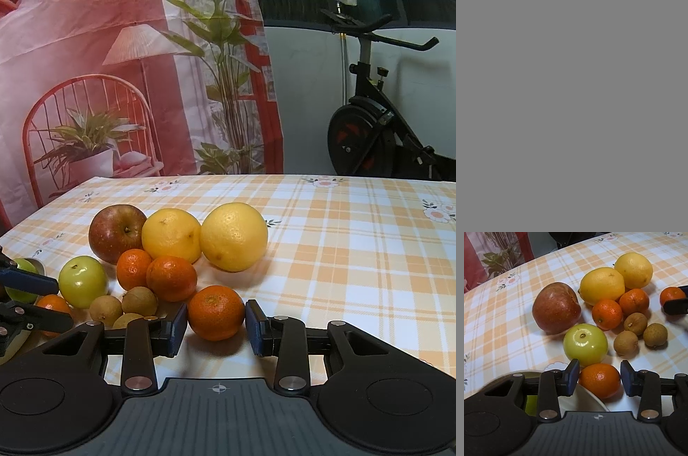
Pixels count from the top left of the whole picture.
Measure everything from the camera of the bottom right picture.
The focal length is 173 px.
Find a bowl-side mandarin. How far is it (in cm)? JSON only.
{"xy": [599, 381], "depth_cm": 14.1}
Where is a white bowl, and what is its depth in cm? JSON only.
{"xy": [590, 399], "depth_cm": 13.8}
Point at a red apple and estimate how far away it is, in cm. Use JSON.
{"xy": [556, 307], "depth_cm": 19.5}
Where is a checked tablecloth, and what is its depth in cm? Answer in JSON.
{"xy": [487, 310], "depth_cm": 29.7}
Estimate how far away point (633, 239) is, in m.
0.397
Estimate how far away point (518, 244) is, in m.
0.808
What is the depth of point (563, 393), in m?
0.101
